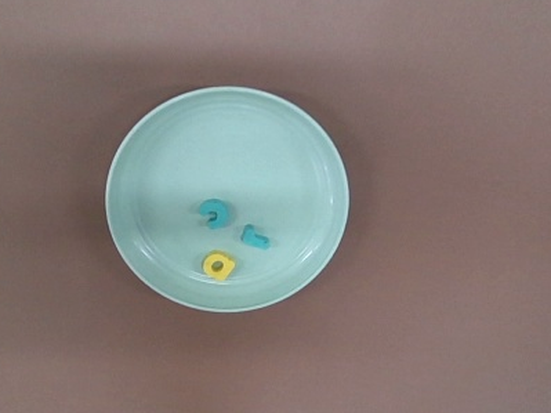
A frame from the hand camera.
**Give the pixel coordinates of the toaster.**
toaster not visible

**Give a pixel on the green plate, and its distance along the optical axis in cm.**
(228, 199), 45.9 centimeters

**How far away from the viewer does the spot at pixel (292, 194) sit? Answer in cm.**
46.3 centimeters

